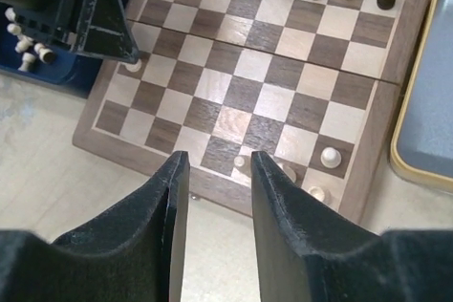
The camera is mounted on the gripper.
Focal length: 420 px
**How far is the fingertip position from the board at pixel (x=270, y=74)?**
Distance from the claw tips to the board is estimated at 9.4 inches.

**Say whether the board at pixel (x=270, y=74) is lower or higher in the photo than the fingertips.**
In the photo, the board at pixel (x=270, y=74) appears higher than the fingertips.

